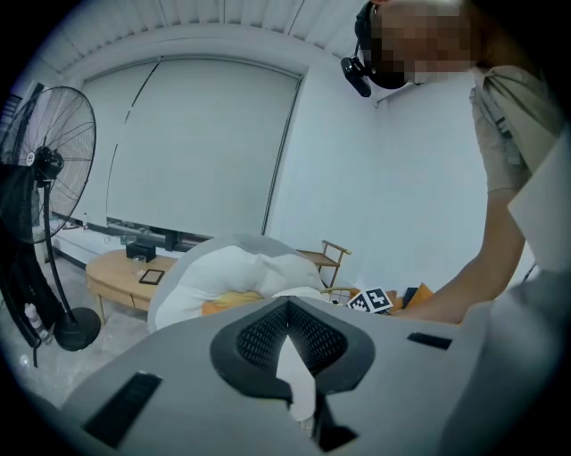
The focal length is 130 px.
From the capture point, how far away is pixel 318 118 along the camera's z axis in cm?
103.2

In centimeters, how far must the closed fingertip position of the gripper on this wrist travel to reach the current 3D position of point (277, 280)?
41.5

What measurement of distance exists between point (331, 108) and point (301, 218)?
1171mm

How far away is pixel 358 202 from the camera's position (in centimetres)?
128.7

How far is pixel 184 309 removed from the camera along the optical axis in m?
0.355

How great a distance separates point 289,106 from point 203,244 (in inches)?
59.42

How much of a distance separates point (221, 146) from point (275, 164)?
513 millimetres

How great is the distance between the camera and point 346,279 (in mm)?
1417

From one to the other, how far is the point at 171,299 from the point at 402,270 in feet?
5.062

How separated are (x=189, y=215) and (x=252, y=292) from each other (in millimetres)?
976

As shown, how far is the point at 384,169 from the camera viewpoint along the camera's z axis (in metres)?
1.210

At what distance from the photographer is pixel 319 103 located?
100.8 centimetres

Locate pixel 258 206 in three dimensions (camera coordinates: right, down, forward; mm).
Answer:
(-255, -193, 1206)

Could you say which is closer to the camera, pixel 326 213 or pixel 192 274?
pixel 192 274

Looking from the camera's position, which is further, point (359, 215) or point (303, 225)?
point (359, 215)

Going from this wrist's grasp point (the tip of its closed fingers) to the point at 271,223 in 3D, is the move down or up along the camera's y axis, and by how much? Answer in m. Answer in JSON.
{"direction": "up", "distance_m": 0.079}

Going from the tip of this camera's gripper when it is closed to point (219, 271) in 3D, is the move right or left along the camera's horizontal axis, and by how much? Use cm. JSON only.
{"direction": "left", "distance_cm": 23.6}

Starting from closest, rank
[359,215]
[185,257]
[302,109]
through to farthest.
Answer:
[185,257], [302,109], [359,215]

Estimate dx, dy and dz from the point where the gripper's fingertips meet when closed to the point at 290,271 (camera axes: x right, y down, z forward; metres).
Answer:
(0.009, 0.119, 0.400)

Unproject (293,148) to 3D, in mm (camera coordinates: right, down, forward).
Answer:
(66, -661, 1026)

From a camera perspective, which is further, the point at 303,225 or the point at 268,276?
the point at 303,225

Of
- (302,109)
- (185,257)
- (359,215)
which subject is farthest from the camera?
(359,215)

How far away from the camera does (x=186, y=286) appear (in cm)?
38.8

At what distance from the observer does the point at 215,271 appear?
419 millimetres

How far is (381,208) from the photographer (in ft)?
4.033

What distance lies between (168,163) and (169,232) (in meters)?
0.642

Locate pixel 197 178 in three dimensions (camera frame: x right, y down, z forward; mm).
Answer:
(-769, -424, 1009)
